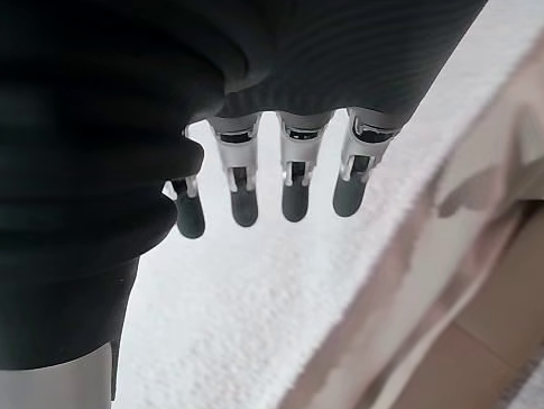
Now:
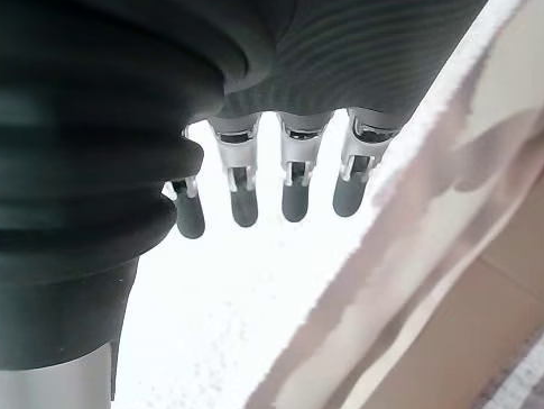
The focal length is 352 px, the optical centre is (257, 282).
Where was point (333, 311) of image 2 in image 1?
[318, 376]
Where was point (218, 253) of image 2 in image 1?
[214, 321]
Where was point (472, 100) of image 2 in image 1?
[435, 196]
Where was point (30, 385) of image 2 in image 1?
on the gripper
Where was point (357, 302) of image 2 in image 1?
[340, 367]
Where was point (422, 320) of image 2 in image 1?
[402, 381]
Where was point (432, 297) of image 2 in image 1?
[410, 358]
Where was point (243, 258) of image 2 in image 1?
[237, 327]
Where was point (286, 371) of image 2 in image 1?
out of view
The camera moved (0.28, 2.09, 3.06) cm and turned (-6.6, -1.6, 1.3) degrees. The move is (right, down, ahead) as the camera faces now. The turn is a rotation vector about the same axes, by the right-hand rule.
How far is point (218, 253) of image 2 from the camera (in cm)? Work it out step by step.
Match in image 1: (214, 321)
Lens distortion: small
With the camera's turn undone = (214, 321) rotated by (6.6, 1.6, -1.3) degrees = (225, 281)
Parallax in y = 281 - 253 = 28 px
Pixels from centre = 281 - 282 = -1 px
Depth = (focal length · move down - pixels from centre · move ahead) / parallax = (352 · 2.09 - (-1) · 3.06) / 28 = (735.68 - (-3.06)) / 28 = 738.74 / 28 = 26.4 cm
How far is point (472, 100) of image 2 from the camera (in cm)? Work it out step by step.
Match in image 1: (435, 196)
Lens distortion: small
With the camera's turn undone = (435, 196) rotated by (6.6, 1.6, -1.3) degrees = (452, 145)
Parallax in y = 145 - 100 = 45 px
Pixels from centre = 145 - 282 = -137 px
Depth = (focal length · move down - pixels from centre · move ahead) / parallax = (352 · 2.09 - (-137) · 3.06) / 45 = (735.68 - (-419.22)) / 45 = 1154.9 / 45 = 25.7 cm
